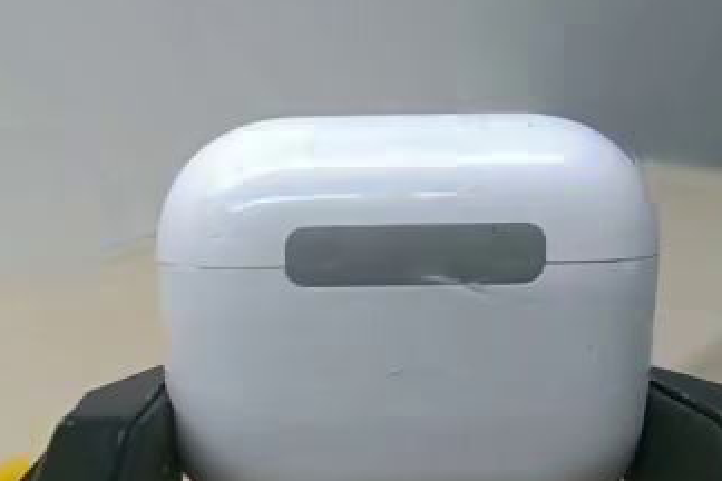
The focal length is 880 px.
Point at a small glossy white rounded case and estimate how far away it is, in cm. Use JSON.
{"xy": [411, 299], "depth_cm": 8.2}
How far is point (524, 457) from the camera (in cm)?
8.5
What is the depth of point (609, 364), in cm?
8.3
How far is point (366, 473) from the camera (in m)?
0.09
